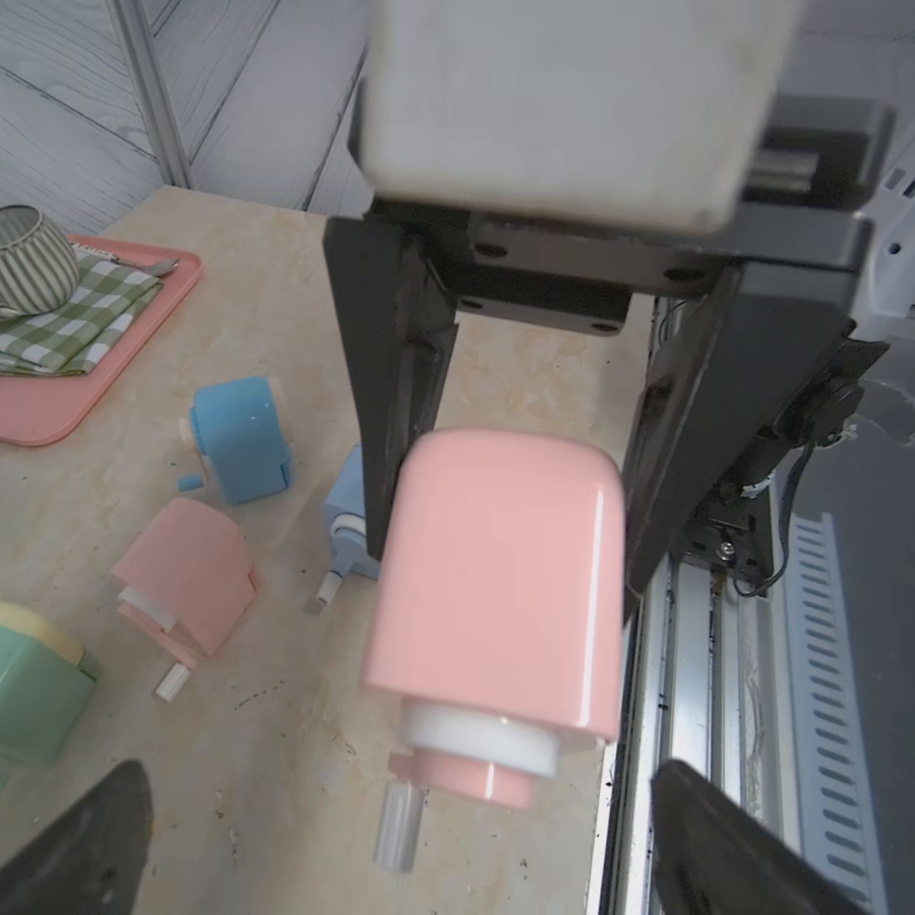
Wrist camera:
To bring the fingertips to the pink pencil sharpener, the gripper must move 0.021 m right, 0.021 m up and 0.015 m forward.
